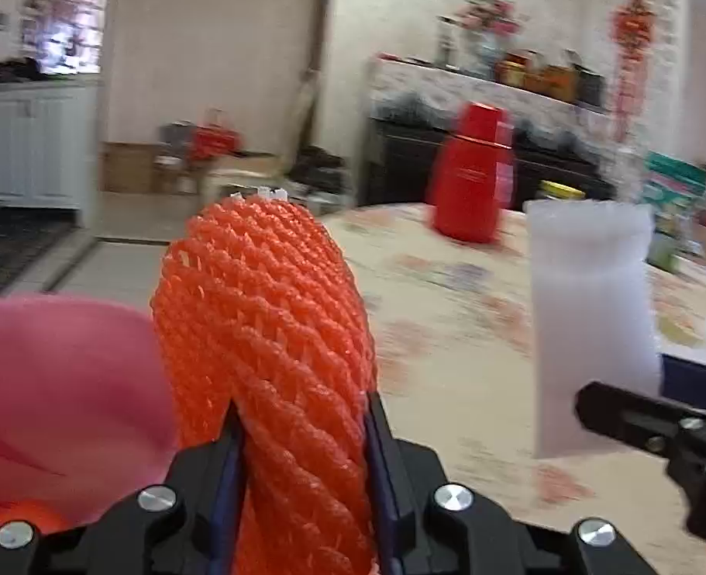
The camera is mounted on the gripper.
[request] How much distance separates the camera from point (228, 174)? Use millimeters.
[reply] 2783 millimeters
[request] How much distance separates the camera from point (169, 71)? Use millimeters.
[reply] 3620 millimeters
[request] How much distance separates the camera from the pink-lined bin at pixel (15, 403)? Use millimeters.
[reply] 314 millimeters
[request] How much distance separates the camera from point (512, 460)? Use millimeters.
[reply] 303 millimeters
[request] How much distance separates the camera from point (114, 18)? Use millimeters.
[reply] 3354 millimeters
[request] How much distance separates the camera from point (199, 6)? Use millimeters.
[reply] 3433 millimeters
